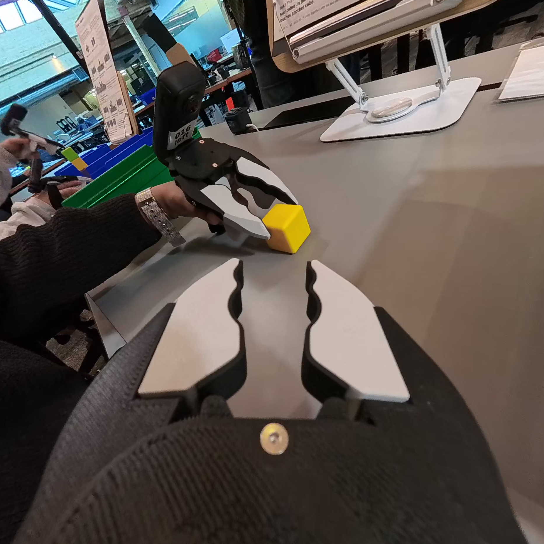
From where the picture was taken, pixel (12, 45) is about 4.498 m away.
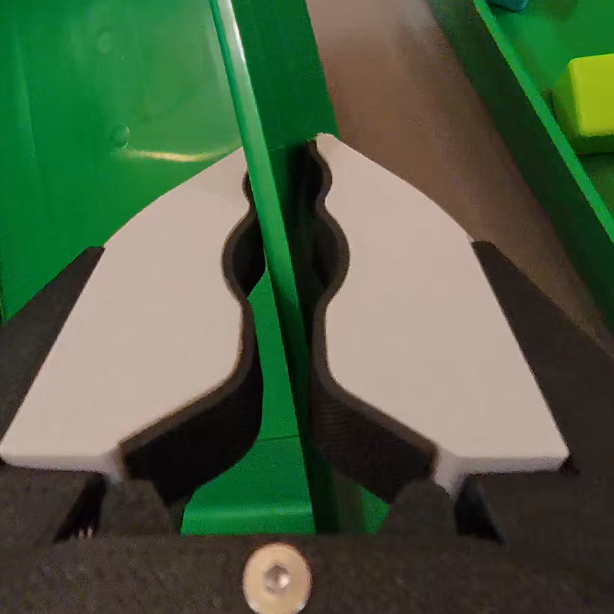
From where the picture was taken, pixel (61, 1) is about 0.232 m away.
